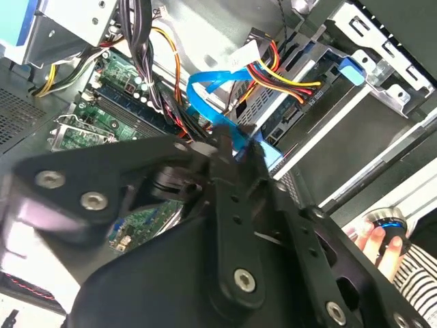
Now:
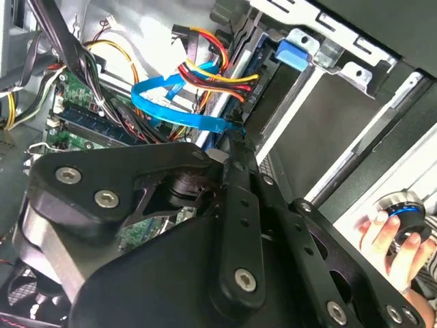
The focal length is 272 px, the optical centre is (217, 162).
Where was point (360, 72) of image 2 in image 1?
[401, 93]
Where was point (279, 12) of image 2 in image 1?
[355, 35]
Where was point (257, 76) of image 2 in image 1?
[319, 83]
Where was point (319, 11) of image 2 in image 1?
[386, 39]
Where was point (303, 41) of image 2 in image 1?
[363, 61]
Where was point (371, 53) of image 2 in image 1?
[417, 80]
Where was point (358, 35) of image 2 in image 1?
[411, 64]
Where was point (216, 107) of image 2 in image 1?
[273, 104]
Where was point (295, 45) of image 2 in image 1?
[355, 63]
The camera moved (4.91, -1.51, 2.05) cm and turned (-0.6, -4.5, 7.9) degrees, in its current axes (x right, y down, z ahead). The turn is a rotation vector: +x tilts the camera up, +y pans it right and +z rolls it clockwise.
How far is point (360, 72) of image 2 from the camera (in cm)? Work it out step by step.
In image 1: (401, 93)
Lens distortion: small
Without the rotation = (401, 93) rotated by (0.6, 4.5, -7.9) degrees = (422, 58)
Disparity in x = 422 − 360 = 62 px
Pixels from centre = 422 − 217 = 205 px
Depth = (focal length × move right − pixels from centre × move ahead) ÷ disparity = (272 × 4.91 − 205 × 2.05) ÷ 62 = (1335.52 − 420.25) ÷ 62 = 915.27 ÷ 62 = 14.8 cm
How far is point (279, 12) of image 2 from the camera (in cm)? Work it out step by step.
In image 1: (355, 35)
Lens distortion: small
Without the rotation = (355, 35) rotated by (0.6, 4.5, -7.9) degrees = (364, 6)
Disparity in x = 364 − 279 = 85 px
Pixels from centre = 364 − 217 = 147 px
Depth = (focal length × move right − pixels from centre × move ahead) ÷ disparity = (272 × 4.91 − 147 × 2.05) ÷ 85 = (1335.52 − 301.35) ÷ 85 = 1034.17 ÷ 85 = 12.2 cm
